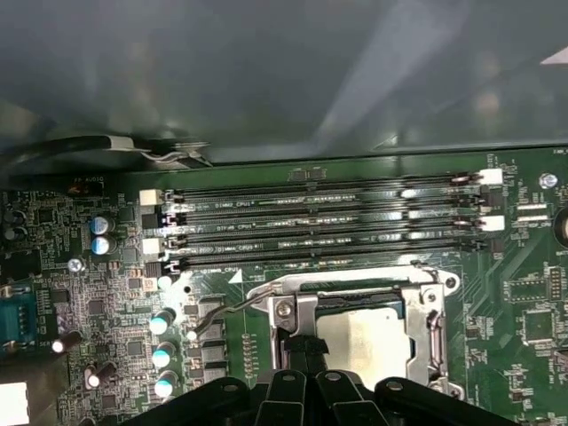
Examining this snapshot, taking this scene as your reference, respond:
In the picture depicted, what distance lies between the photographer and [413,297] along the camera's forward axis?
0.166 meters

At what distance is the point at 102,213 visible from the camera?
16.4 centimetres

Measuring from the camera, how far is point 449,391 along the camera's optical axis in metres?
0.172

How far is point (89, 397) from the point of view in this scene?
166 millimetres

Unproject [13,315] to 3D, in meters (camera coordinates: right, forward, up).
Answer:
(-0.120, 0.156, -0.044)

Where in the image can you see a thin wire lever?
(217, 314)

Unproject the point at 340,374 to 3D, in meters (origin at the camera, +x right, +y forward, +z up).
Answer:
(0.019, 0.118, -0.053)

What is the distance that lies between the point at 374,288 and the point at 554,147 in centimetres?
11.5

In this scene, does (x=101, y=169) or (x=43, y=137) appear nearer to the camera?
(x=43, y=137)

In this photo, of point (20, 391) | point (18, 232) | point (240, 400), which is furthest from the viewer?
point (18, 232)

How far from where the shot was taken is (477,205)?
16.0cm

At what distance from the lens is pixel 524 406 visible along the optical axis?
17.7cm

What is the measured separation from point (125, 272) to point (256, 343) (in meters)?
0.071

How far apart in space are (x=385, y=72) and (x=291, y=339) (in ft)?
0.404

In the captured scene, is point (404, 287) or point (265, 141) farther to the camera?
point (404, 287)

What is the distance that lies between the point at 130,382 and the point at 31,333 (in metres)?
0.050

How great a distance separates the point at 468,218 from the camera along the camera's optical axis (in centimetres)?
16.4

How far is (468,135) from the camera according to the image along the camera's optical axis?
0.138 metres
